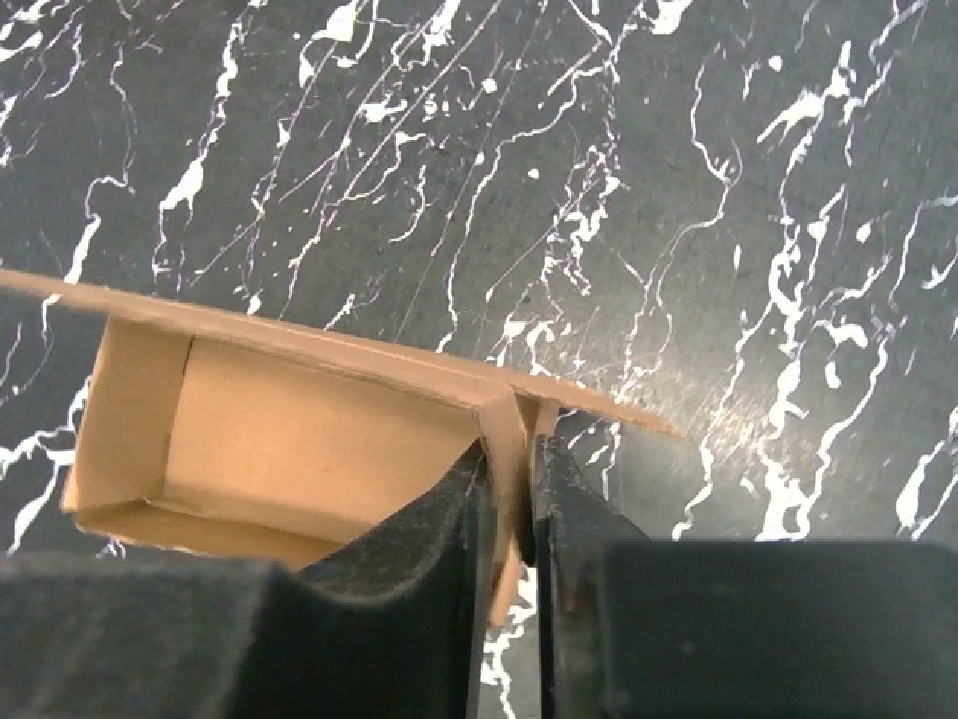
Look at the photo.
**Question:** If I'm looking through this camera, how far away is the cardboard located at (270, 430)?
1) 21.6 cm
2) 30.3 cm
**Answer:** 2

**Question:** Measure the sideways offset of the cardboard from the jaws.
1) left: 11.9 cm
2) right: 11.9 cm
**Answer:** 1

